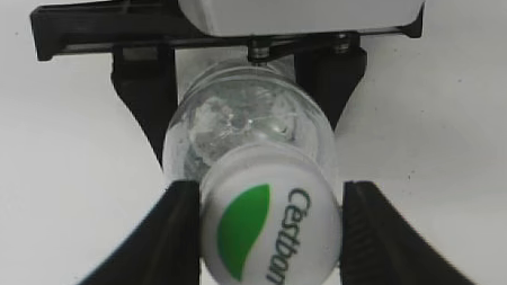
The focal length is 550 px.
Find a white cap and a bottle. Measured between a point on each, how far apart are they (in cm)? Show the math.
White cap: at (272, 230), depth ~ 11.1 cm
Bottle: at (261, 202), depth ~ 11.0 cm
Gap in the image plane ~ 0.6 cm
Depth gap = 11.1 - 11.0 = 0.1 cm
Distance = sqrt(gap in the image plane**2 + depth gap**2) = sqrt(0.6**2 + 0.1**2) = 0.6 cm
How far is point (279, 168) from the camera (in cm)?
11.1
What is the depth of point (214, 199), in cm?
11.2
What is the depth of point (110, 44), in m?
0.22
